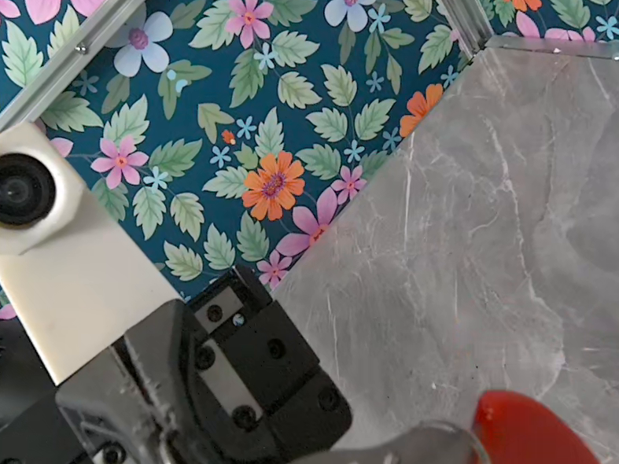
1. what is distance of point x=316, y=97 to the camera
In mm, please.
784
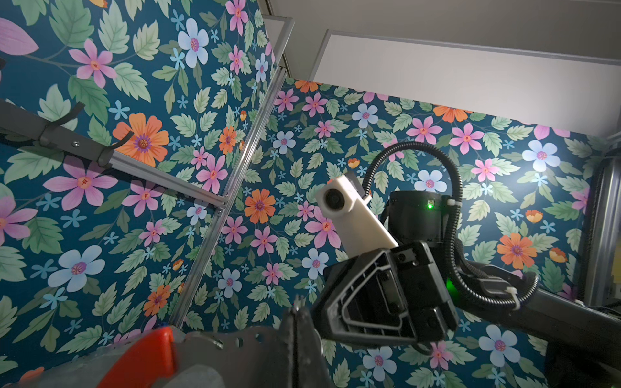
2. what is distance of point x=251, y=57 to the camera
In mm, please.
694
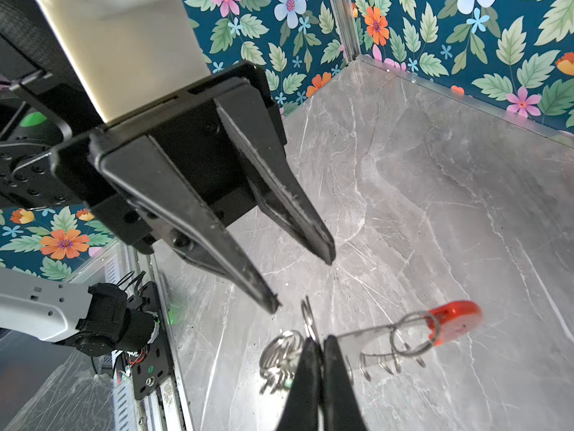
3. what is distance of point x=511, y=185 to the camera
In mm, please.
366
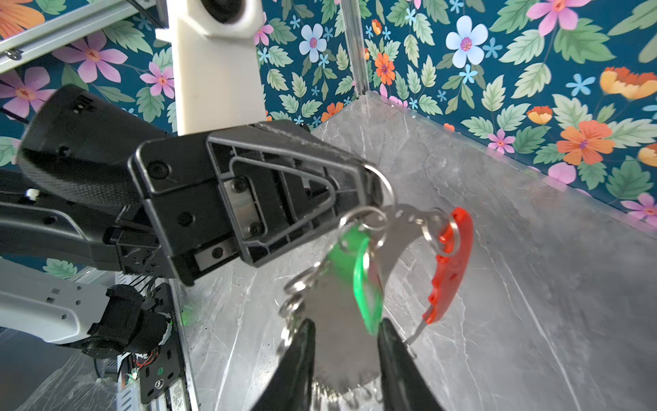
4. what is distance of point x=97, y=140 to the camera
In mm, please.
133
